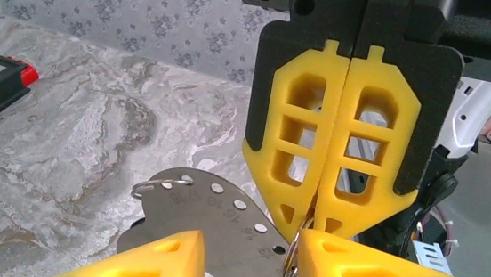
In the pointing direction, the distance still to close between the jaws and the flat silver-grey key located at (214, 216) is 18 mm.
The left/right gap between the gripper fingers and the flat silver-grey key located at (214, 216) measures 11 mm left.
